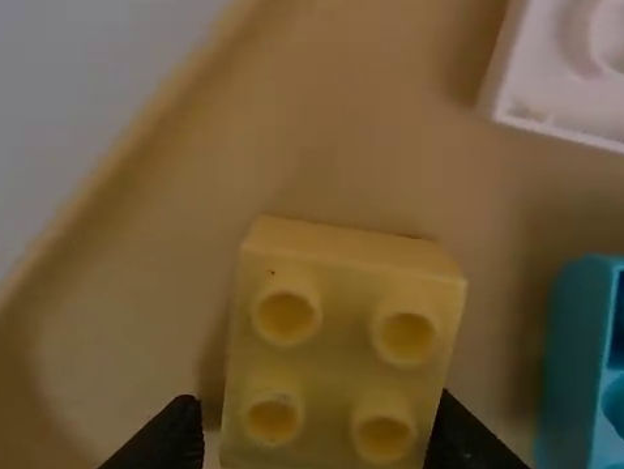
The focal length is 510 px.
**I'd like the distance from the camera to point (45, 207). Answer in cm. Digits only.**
9.4

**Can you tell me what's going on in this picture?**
A pale yellow toy building block sits between dark gripper fingers on a tan surface, with parts of a white piece and a teal piece at the right edge.

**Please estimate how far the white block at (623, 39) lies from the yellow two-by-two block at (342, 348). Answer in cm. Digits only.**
5.7

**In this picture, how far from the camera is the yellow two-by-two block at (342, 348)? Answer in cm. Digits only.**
7.2

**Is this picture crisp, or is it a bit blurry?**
A bit blurry

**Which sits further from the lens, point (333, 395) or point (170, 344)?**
point (170, 344)

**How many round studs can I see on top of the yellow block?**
There are four studs on the yellow block.

